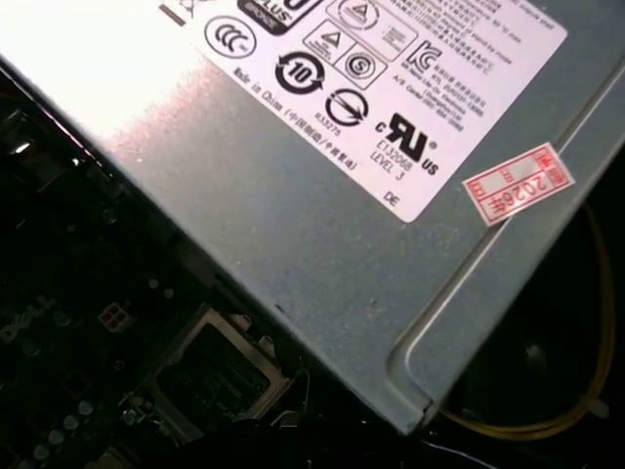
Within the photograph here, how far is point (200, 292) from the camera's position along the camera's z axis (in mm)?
186

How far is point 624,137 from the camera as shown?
5.6 centimetres

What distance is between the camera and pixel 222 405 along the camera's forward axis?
0.564 ft

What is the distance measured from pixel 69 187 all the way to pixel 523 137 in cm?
18.6

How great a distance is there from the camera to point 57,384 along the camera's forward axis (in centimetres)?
16.5

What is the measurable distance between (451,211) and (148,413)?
0.542ft

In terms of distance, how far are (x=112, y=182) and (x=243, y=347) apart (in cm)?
11.3

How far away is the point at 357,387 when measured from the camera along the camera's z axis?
44 mm

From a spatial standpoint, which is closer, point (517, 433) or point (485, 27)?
point (485, 27)

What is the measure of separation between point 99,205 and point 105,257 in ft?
0.09

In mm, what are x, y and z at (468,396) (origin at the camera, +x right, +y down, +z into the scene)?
(79, 79, 193)

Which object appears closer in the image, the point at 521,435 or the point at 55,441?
the point at 521,435

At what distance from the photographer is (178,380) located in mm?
172

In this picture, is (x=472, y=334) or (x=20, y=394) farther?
(x=20, y=394)

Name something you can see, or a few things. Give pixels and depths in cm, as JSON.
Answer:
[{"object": "power supply", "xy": [293, 194], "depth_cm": 4.9}]

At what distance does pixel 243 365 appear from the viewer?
177 millimetres

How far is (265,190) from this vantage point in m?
0.05

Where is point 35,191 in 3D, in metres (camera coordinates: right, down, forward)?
(-0.116, -0.021, 0.161)
